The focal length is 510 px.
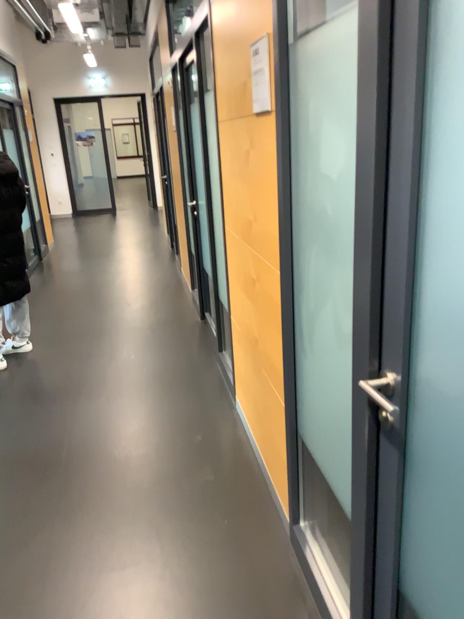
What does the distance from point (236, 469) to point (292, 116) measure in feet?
5.41

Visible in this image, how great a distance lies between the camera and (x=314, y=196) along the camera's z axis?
1364 mm

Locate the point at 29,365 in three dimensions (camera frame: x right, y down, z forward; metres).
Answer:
(-1.48, 0.46, 3.74)

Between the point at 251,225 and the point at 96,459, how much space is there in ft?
4.65

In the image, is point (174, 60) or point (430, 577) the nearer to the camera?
point (430, 577)

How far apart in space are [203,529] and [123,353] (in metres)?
1.96

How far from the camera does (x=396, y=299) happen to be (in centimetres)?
99

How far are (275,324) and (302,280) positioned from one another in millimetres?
332

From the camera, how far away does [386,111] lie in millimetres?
929

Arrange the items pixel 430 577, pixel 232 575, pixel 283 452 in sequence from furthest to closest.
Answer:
pixel 283 452 > pixel 232 575 > pixel 430 577

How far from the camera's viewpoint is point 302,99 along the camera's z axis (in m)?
1.32

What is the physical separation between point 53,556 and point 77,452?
69 centimetres

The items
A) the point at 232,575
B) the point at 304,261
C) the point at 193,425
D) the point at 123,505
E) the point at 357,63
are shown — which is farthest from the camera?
the point at 193,425

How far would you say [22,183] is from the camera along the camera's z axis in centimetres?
380

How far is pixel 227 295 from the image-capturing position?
268 cm

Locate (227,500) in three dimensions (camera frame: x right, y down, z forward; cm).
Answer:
(-2, 85, 221)

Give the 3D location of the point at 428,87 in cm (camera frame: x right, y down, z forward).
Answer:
(32, -35, 82)

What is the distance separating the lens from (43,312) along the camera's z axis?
4750 millimetres

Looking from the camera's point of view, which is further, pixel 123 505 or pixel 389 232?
pixel 123 505

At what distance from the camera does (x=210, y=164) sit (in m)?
2.93

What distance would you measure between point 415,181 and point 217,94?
162cm

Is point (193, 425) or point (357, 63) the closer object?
point (357, 63)

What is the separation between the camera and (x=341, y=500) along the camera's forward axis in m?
1.38
